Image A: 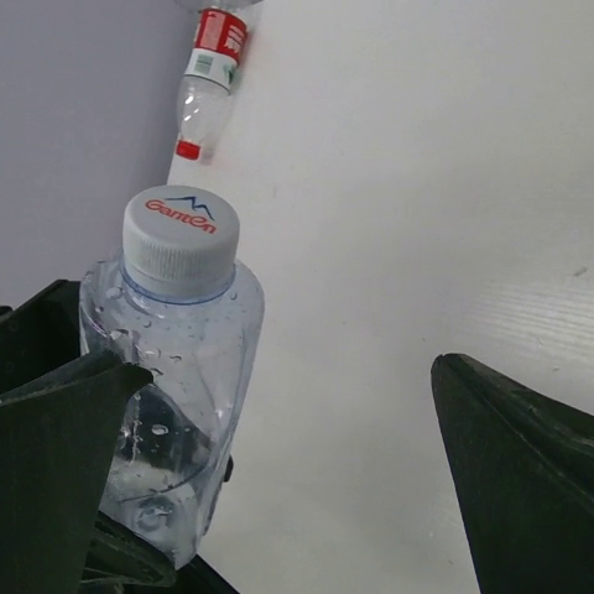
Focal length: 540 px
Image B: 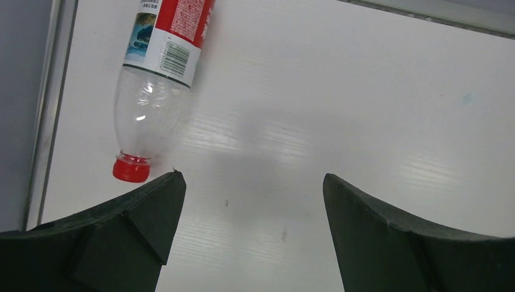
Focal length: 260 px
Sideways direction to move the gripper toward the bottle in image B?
left
